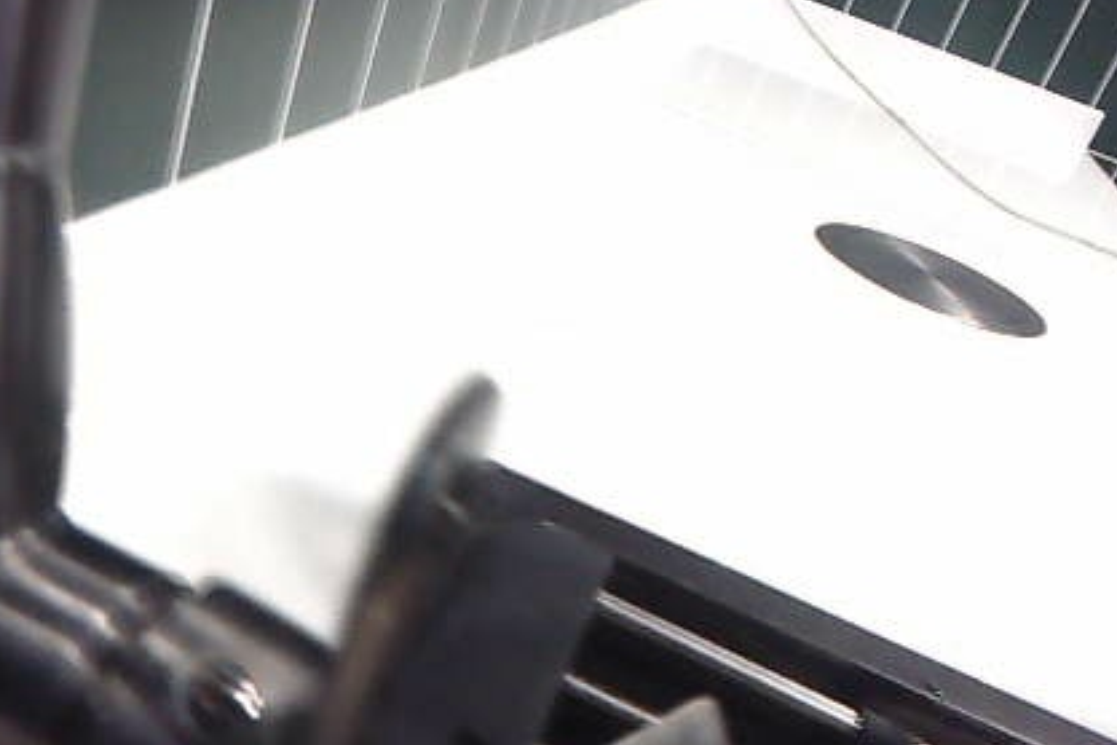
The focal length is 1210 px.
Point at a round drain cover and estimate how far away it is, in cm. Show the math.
Pixel: (914, 272)
Edges: (817, 230), (1044, 328)
Span in the image = √((1044 - 817)² + (328 - 230)²) = 247 px
Real span ≈ 16.4 cm
Depth = focal length × real span / span in the image = 1210 × 16.4 / 247 = 80.3 cm
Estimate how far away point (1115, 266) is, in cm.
109.0
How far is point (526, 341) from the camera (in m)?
0.523
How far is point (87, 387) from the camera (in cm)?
35.4
